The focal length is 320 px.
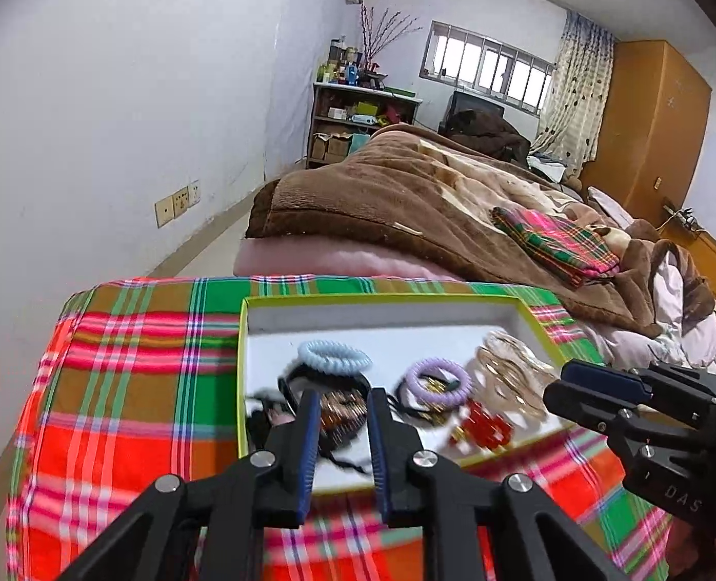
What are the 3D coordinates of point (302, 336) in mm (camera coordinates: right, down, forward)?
(-46, 38, 257)

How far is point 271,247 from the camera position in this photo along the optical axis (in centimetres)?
41.0

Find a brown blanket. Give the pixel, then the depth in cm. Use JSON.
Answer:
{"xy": [397, 195], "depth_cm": 49.5}

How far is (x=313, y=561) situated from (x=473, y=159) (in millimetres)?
1664

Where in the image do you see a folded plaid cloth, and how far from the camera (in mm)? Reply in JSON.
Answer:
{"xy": [552, 242], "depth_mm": 628}

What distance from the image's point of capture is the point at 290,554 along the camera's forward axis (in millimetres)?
124

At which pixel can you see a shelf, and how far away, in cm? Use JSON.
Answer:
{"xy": [356, 112], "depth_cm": 201.0}

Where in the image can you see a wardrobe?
(654, 118)

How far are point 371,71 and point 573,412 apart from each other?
2.482m

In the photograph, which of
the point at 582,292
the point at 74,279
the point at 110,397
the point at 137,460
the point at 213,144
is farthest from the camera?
the point at 213,144

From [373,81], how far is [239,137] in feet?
3.806

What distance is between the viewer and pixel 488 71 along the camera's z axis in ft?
6.261

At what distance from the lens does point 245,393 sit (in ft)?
0.601

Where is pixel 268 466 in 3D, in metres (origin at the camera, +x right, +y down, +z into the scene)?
(-0.023, 0.046, 0.071)

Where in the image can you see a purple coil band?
(439, 380)

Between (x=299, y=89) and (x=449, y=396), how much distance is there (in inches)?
78.35

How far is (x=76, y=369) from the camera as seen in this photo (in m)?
0.172

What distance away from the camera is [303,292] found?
0.995ft

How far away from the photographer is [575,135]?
183.9cm

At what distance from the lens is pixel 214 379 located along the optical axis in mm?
208

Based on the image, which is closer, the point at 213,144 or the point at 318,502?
the point at 318,502

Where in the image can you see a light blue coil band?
(333, 358)
